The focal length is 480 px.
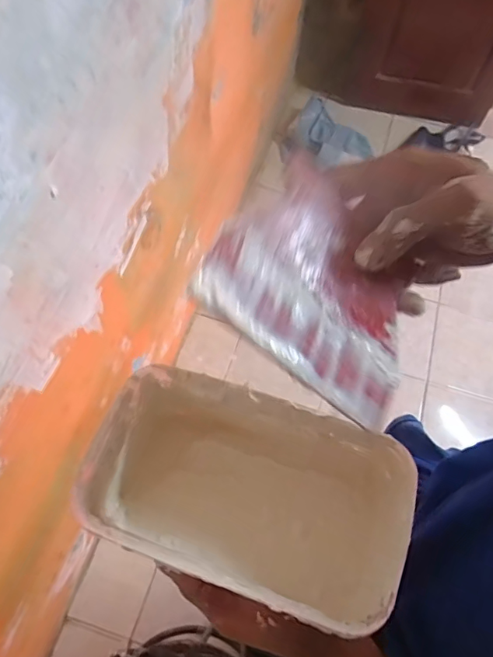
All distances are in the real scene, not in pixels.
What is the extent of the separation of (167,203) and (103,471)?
732mm

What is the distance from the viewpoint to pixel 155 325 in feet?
3.81

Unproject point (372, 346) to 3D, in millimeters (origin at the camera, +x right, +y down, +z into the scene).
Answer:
(67, 10, 257)

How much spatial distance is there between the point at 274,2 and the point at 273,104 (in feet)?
0.97

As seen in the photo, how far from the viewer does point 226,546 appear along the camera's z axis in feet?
1.02

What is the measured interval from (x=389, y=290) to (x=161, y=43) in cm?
64.0

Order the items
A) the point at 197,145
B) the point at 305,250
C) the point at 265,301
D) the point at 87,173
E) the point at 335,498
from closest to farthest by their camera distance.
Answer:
the point at 265,301 < the point at 305,250 < the point at 335,498 < the point at 87,173 < the point at 197,145

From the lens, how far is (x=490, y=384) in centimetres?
149.9

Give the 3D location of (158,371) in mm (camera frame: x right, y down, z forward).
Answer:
(-57, 28, 314)

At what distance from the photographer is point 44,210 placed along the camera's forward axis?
0.56m

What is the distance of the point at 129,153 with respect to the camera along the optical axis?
0.74m

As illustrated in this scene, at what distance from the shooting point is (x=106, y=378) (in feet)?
3.00

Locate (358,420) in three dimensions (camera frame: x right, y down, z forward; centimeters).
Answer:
(5.6, 4.6, 24.1)

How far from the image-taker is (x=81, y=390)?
836mm

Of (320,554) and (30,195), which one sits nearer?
(320,554)

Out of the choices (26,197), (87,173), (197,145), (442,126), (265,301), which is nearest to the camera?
(265,301)

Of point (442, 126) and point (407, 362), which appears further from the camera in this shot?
point (442, 126)

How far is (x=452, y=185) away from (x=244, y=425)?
0.21 meters

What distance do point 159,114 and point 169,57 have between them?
3.42 inches

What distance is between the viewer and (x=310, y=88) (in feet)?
6.69

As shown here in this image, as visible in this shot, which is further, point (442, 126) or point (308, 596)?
point (442, 126)

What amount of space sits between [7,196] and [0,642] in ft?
2.42

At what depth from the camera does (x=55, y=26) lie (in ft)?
1.60
